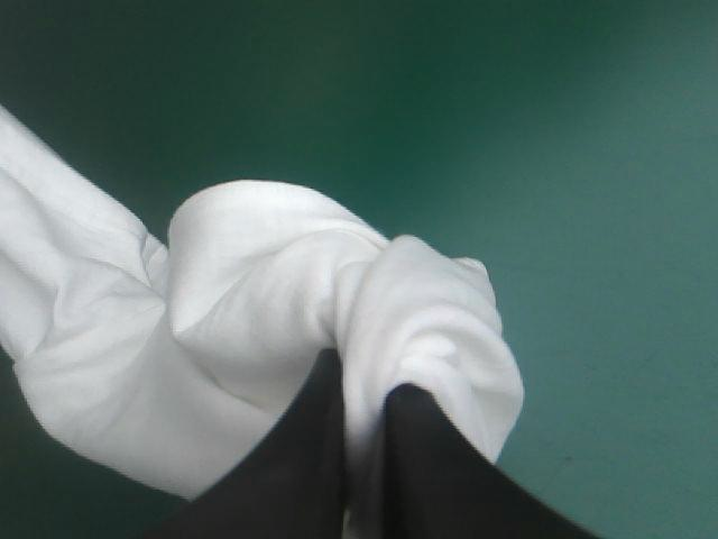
Query: The surface at <412, 117> is how far from the camera? [centimeters] Leave out the unit.
Result: 42.2
Query: Is the surface at <260, 34> more remote from the camera than the surface at <311, 465>? (Y/N)
Result: Y
Query: distance the surface at <412, 117> and the surface at <490, 226>
[centimeters] Leave out the unit.
Result: 10.5
Query: I want the one farther from the camera, the surface at <298, 435> or the surface at <205, 57>.
Result: surface at <205, 57>
Query: How much distance separates the camera from the surface at <490, 226>? [centimeters] Leave out the unit.
Result: 38.6
